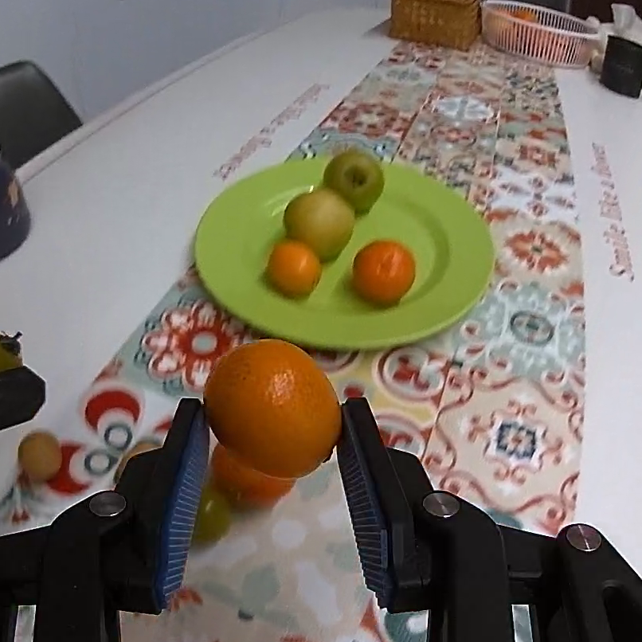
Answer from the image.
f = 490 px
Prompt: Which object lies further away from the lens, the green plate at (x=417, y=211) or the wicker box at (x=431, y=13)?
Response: wicker box

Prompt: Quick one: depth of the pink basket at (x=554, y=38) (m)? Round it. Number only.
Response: 0.71

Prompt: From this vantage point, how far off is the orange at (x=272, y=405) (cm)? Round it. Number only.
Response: 10

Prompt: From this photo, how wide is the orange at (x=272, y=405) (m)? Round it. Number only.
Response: 0.03

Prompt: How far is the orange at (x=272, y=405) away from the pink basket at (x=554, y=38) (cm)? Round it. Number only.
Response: 93

